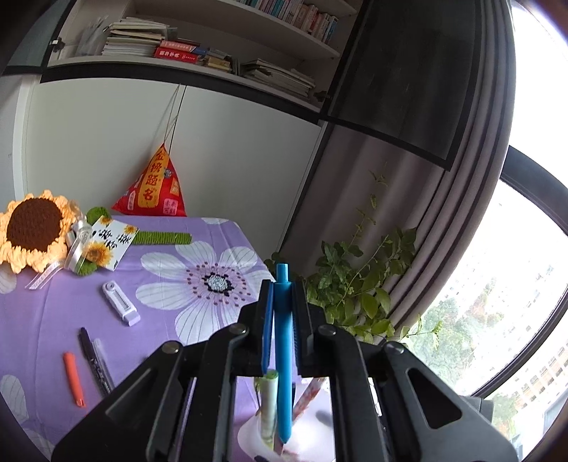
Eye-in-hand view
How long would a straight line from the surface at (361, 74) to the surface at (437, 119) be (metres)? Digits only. 0.356
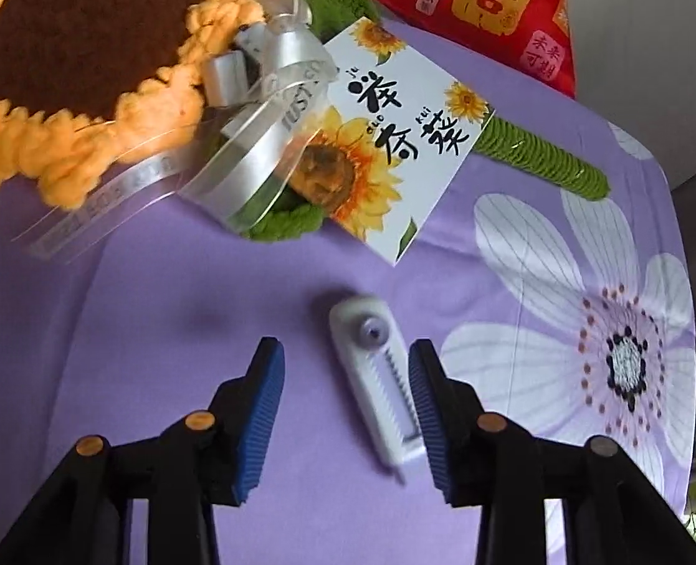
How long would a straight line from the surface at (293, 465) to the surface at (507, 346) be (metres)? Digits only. 0.110
